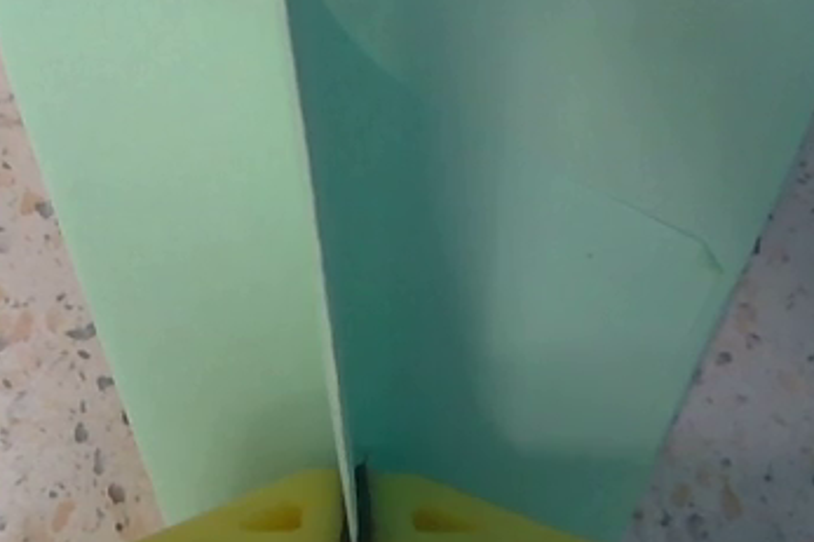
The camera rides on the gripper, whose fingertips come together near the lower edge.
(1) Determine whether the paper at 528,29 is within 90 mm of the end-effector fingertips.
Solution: yes
